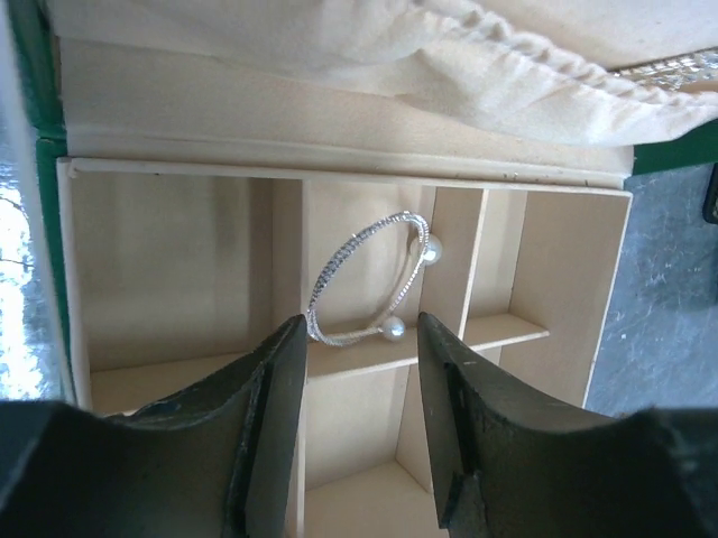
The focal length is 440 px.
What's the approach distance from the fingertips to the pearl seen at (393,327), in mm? 33
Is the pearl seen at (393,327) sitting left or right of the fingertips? right
